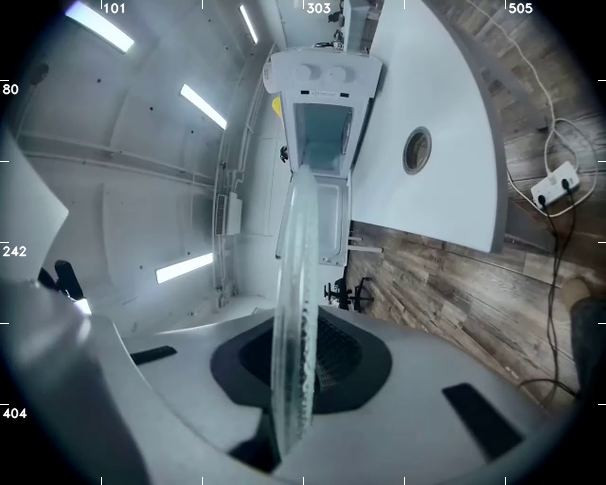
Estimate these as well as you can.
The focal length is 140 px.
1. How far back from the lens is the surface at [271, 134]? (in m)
~3.12 metres.
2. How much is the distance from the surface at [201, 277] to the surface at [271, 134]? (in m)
~3.81 metres.
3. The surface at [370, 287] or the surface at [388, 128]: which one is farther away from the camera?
The surface at [370, 287].
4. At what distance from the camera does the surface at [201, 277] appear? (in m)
~2.67 metres.
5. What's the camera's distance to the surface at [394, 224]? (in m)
~0.21 metres.
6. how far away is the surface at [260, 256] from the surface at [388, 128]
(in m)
~3.80 metres.
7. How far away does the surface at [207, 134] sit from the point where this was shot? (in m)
~2.37 metres.
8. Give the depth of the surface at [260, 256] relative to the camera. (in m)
~3.70 metres.
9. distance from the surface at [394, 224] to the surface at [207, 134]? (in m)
~3.90 metres.
